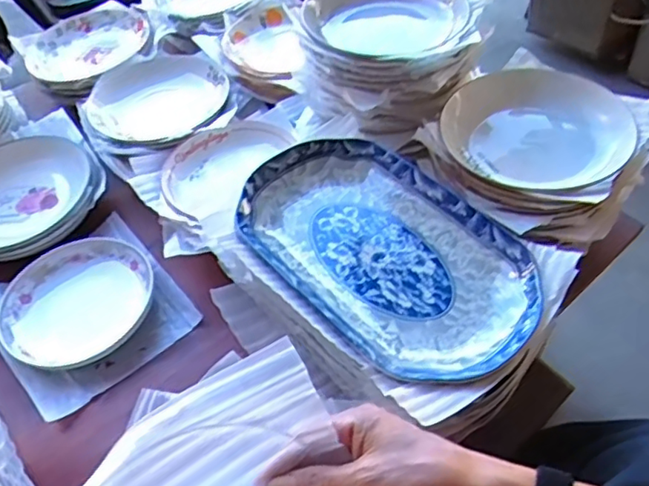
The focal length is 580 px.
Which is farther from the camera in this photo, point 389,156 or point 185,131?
point 185,131

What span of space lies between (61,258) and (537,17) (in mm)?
1558

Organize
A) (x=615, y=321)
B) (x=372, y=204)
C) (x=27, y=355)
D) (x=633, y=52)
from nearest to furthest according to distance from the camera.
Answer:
1. (x=372, y=204)
2. (x=27, y=355)
3. (x=615, y=321)
4. (x=633, y=52)

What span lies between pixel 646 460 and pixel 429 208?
11.28 inches

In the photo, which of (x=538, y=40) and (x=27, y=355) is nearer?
(x=27, y=355)

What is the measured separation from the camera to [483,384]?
1.452ft

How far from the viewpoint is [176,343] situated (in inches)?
26.53

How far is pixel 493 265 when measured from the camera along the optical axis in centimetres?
52.4

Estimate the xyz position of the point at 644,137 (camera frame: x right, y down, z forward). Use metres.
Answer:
(0.326, -0.108, 0.571)

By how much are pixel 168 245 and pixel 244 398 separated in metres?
0.354

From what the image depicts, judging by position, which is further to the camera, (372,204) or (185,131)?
(185,131)

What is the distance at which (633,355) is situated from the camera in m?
1.215

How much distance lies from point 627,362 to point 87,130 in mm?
1147

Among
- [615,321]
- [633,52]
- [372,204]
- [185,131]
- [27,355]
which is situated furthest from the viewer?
[633,52]

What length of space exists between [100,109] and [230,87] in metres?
0.182

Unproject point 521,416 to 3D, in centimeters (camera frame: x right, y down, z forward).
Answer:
(23.6, 20.9, 67.9)

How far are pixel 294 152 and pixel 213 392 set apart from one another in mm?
318

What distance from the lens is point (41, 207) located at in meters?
0.796

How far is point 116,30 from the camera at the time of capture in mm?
990

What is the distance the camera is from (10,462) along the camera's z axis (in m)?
0.540

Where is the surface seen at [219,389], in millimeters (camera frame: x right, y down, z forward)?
(-65, 92, 367)

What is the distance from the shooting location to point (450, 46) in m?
0.614

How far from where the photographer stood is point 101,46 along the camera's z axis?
3.204 ft
